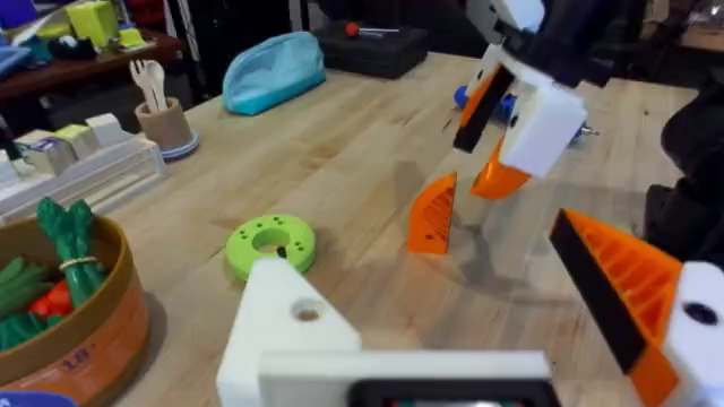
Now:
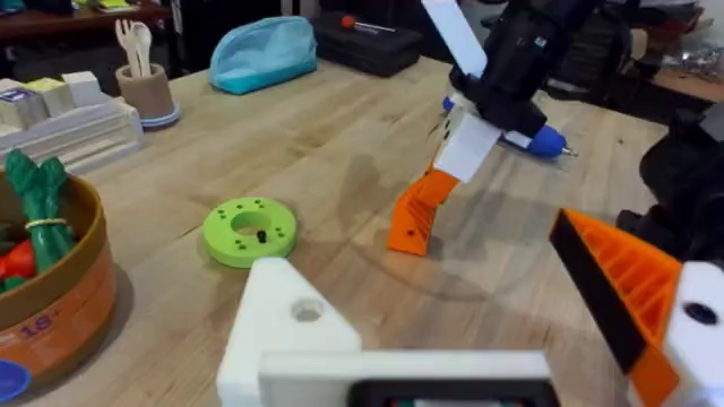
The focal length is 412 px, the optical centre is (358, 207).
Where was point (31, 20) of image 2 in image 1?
[59, 70]
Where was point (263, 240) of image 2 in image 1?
[283, 255]
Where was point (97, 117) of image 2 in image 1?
[121, 155]
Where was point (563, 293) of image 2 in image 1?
hidden
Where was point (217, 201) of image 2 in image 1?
[239, 222]
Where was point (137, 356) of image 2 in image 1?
[173, 379]
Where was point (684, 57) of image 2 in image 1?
[714, 11]
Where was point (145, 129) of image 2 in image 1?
[166, 160]
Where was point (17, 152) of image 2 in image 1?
[46, 199]
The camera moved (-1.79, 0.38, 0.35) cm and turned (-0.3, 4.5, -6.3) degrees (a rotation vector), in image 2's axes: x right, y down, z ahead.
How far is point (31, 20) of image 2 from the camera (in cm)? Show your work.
Match in image 1: (59, 70)
Lens distortion: small
With the camera's turn undone = (59, 70) rotated by (0.3, -4.5, 6.3) degrees = (24, 23)
Parallax in x = 24 - 31 = -7 px, too small to triangulate
Estimated depth ≈ 115.9 cm
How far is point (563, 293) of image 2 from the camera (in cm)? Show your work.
Match in image 1: hidden, so can't triangulate
Estimated depth ≈ 40.0 cm
